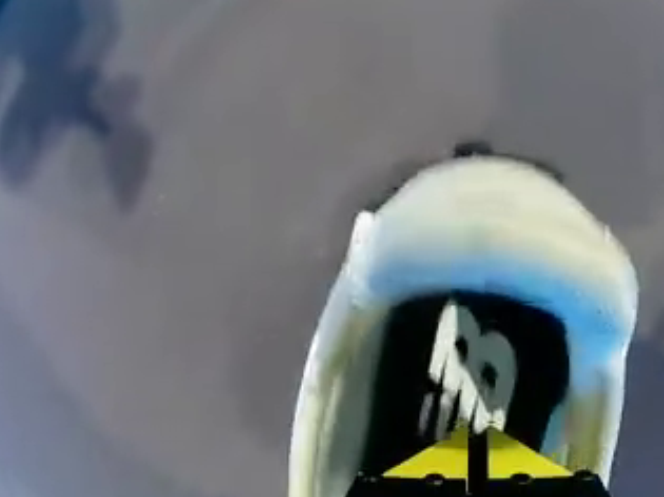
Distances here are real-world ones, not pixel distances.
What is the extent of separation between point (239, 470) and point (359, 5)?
0.703 ft

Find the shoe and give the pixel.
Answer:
(481, 245)

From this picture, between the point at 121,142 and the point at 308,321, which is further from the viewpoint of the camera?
the point at 121,142

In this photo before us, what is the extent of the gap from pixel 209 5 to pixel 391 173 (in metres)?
0.133

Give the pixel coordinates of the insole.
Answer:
[473,363]

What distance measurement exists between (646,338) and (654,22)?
0.151 metres

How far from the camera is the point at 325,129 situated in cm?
17.9

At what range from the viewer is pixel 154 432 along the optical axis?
0.642 ft

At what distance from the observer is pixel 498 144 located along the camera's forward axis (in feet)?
0.536

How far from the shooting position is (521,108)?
0.531 feet

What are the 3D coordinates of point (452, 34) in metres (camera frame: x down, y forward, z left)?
(-0.092, 0.169, -0.045)

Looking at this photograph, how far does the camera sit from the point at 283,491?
180 millimetres

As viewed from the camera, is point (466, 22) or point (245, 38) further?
point (245, 38)

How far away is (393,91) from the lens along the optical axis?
0.174 m

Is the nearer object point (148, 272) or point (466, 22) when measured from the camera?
point (466, 22)

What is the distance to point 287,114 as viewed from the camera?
184 millimetres

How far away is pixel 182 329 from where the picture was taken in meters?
0.192

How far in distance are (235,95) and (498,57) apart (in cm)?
11.6

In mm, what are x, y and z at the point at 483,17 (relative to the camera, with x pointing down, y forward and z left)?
(-102, 167, -59)
